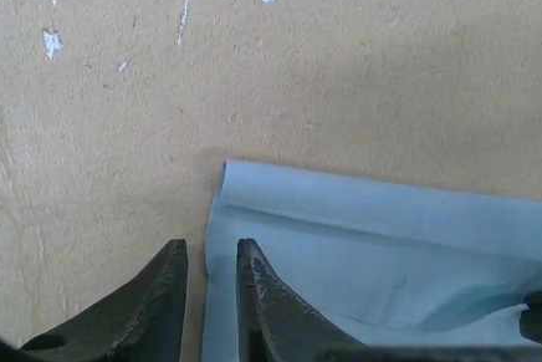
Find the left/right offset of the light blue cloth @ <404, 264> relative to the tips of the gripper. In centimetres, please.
right by 6.6 cm

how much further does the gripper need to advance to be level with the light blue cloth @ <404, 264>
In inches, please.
0.3 in

